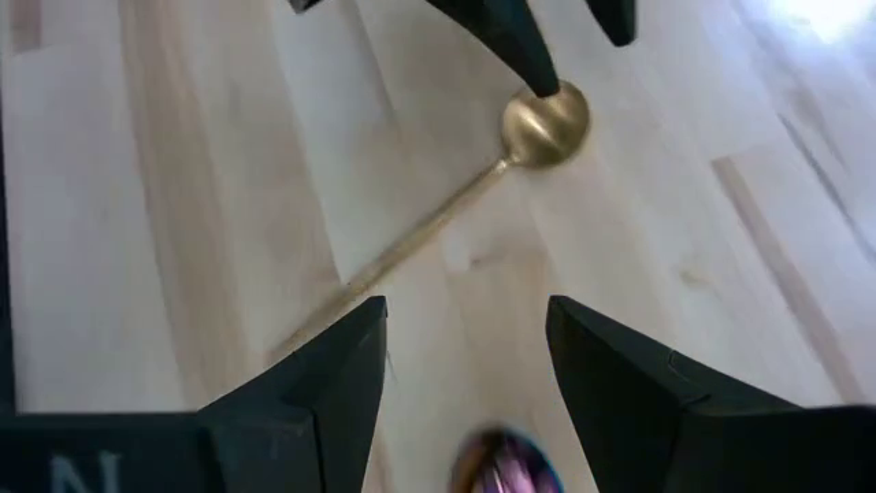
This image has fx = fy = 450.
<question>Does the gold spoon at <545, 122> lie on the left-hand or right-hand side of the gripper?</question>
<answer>right</answer>
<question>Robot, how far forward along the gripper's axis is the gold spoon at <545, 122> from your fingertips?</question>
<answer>around 4.5 in</answer>
